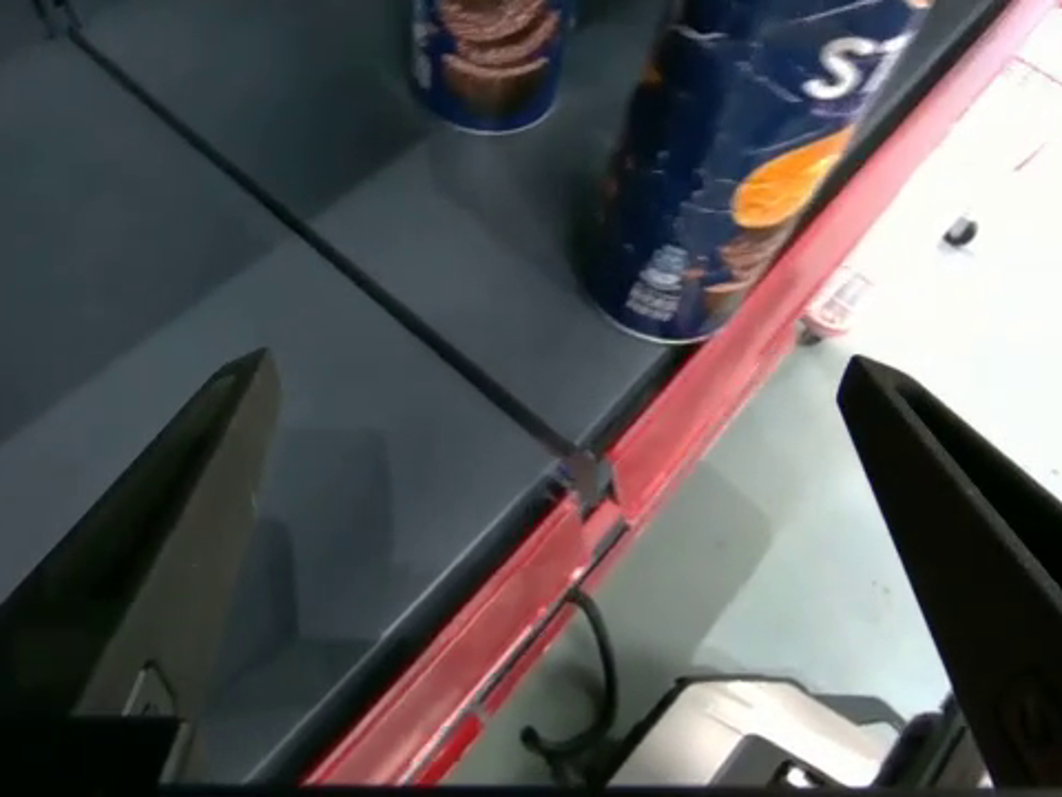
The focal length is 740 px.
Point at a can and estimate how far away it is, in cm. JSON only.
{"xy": [768, 67], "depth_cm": 17.7}
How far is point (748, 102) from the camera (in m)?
0.186
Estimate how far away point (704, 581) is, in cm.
119.3
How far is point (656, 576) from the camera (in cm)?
117.9
